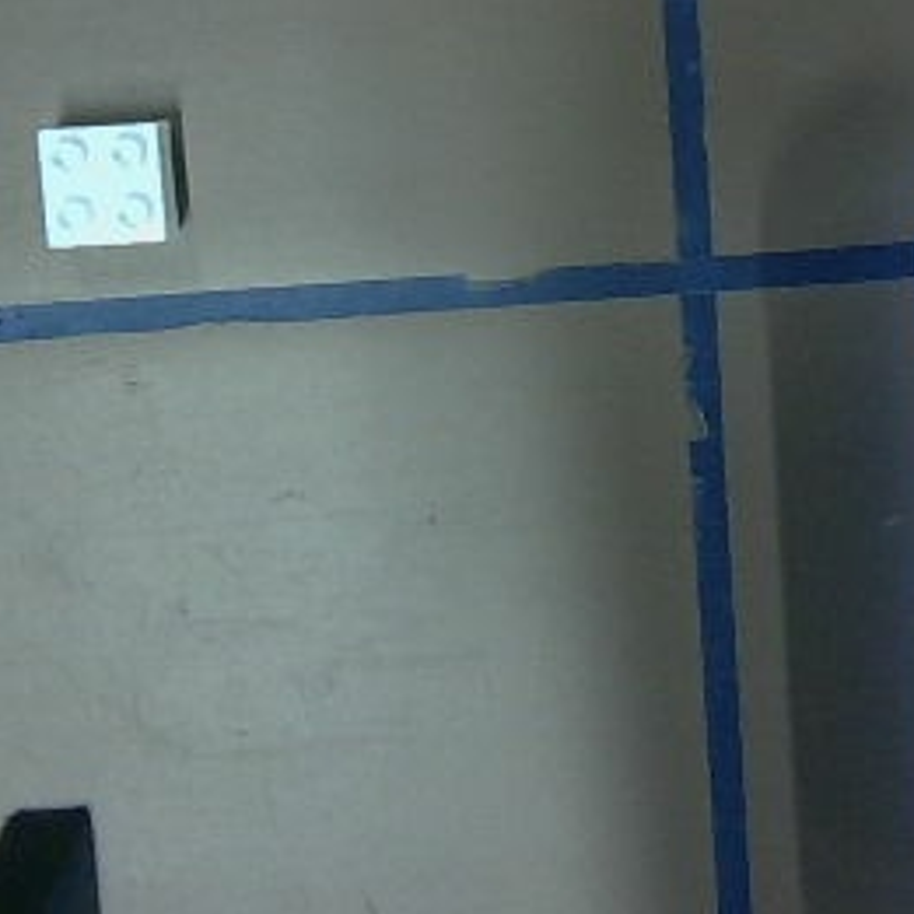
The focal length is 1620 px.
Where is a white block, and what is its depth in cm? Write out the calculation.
Location: (106, 173)
Opposite edges: (44, 188), (173, 181)
Span in the image = √((173 - 44)² + (188 - 181)²) = 129 px
True span ≈ 3.4 cm
Depth = focal length · true span / span in the image = 1620 · 3.4 / 129 = 42.7 cm
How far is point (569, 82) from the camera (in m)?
0.446
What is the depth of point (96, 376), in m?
0.458
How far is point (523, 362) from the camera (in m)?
0.456
